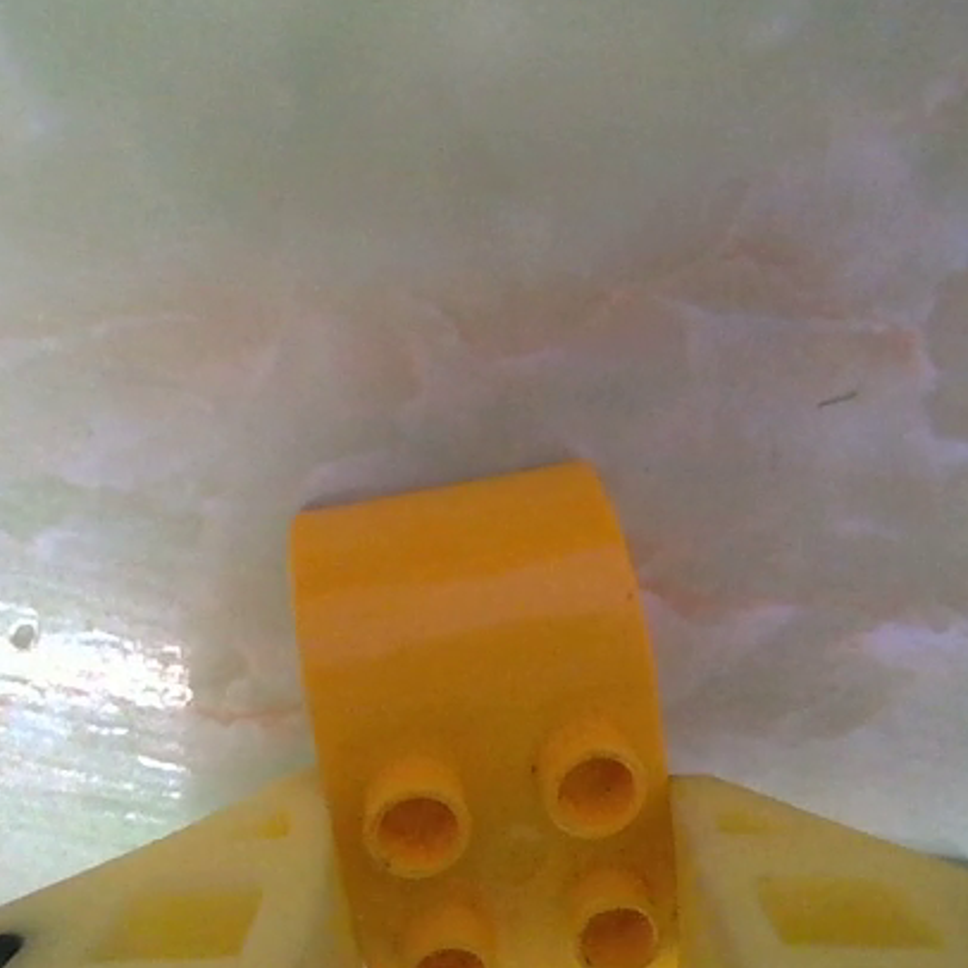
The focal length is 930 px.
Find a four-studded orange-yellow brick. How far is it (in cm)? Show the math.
Position in the image: (478, 671)
Edge pixels: (325, 786), (658, 725)
Size in pixels = √((658 − 325)² + (786 − 725)²) = 339 px
Actual size ≈ 3.0 cm
Depth = focal length × actual size ÷ size in pixels = 930 × 3.0 ÷ 339 = 8.2 cm
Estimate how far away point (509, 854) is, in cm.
8.4
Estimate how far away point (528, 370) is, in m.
0.097
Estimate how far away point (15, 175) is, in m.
0.086
